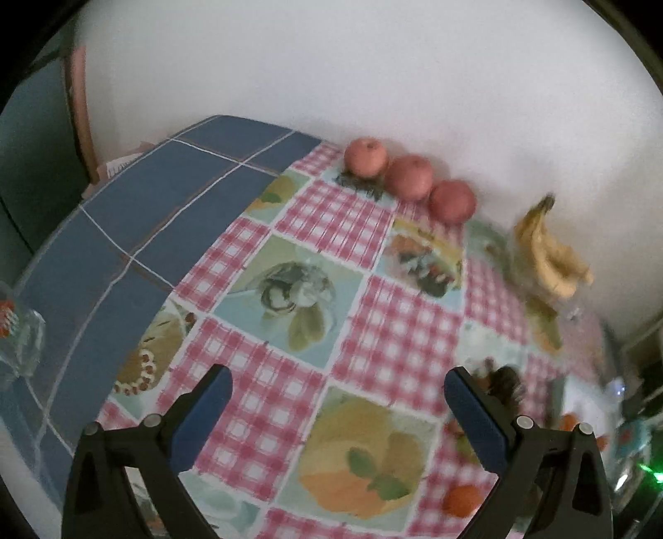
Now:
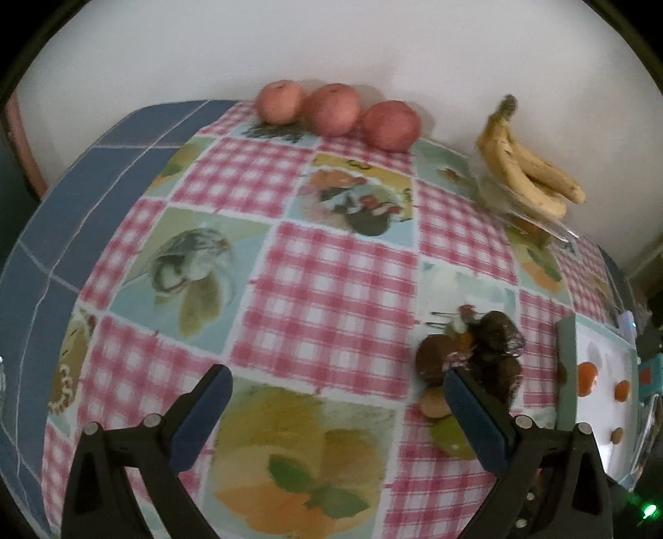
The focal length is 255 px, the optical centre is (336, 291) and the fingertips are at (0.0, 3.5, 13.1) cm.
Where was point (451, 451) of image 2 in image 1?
[468, 458]
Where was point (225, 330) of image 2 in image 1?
[327, 351]
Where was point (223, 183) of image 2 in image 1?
[322, 226]
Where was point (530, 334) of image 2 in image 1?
[530, 386]
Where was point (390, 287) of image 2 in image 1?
[442, 337]
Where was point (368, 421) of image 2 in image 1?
[418, 429]
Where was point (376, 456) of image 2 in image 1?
[420, 455]
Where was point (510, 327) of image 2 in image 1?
[517, 379]
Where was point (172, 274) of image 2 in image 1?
[280, 297]
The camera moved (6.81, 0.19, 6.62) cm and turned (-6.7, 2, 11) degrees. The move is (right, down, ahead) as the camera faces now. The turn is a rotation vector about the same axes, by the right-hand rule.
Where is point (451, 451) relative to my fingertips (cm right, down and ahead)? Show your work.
Match in image 1: (468, 458)
Lens distortion: too large to triangulate
Estimated depth ≈ 12.8 cm
Right of the camera ≈ 7.5 cm
Down from the camera ≈ 10.3 cm
Offset = (right, down, depth) − fingertips = (7.5, 10.3, 12.8) − (0.0, 3.5, 13.1) = (7.5, 6.8, -0.3) cm
Would closing now pinch that exact spot? no
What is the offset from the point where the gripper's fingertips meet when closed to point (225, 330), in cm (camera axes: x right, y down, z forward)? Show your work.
Match in image 1: (327, 351)
Lens distortion: too large to triangulate
Estimated depth ≈ 16.2 cm
Right of the camera ≈ -7.6 cm
Down from the camera ≈ 2.7 cm
Offset = (right, down, depth) − fingertips = (-7.6, 2.7, 16.2) − (0.0, 3.5, 13.1) = (-7.6, -0.8, 3.1) cm
Would closing now pinch that exact spot? no
